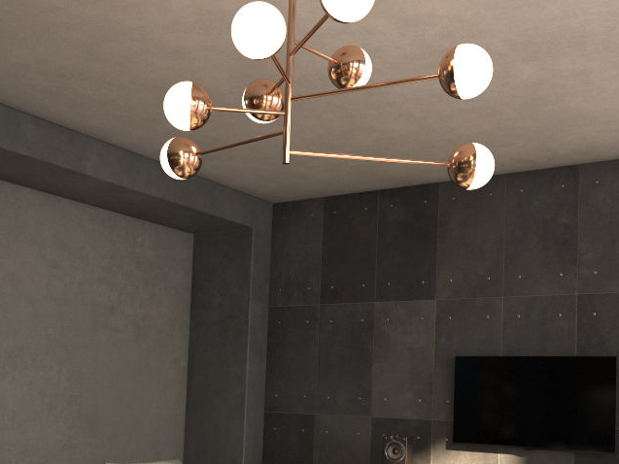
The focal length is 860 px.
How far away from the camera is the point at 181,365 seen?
27.1ft

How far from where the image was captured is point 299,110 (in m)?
5.89

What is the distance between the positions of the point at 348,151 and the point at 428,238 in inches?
48.3

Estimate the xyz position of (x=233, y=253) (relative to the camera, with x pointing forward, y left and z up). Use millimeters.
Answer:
(8270, 729, -211)

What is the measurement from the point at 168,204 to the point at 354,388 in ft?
7.56

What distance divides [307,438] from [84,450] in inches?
80.1

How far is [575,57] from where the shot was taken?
4967mm

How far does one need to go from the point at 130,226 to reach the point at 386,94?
10.5ft

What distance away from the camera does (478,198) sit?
7328 millimetres

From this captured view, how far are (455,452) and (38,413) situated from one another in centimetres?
344

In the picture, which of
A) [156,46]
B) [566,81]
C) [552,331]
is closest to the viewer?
[156,46]

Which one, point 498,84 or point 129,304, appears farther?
point 129,304

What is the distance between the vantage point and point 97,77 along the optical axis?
5393 millimetres

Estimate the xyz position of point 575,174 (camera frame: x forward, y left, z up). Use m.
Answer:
(6.93, -2.06, 0.43)

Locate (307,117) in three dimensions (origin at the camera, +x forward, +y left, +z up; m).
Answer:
(6.03, 0.02, 0.77)

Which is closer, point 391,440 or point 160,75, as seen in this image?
point 160,75

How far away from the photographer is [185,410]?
8.24 m

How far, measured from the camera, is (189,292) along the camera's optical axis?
27.7 feet

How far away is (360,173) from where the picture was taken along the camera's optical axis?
7359 mm

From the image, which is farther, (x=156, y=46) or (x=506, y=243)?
(x=506, y=243)

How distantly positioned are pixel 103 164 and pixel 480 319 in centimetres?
326

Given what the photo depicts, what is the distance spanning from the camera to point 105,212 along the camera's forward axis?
761 cm

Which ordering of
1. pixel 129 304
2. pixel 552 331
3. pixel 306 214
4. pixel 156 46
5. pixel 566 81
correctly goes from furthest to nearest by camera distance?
pixel 306 214
pixel 129 304
pixel 552 331
pixel 566 81
pixel 156 46
